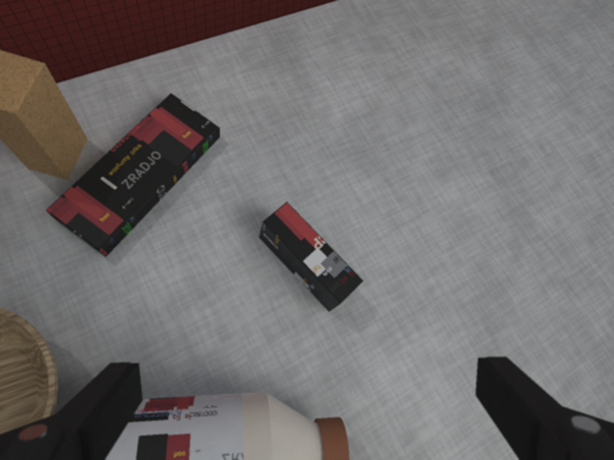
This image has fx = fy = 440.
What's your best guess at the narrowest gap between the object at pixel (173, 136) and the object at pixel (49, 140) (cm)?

1.2 centimetres

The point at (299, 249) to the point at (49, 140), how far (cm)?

15.7 centimetres

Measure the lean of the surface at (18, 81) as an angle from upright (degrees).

90 degrees

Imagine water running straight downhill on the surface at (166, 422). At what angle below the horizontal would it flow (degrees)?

41 degrees

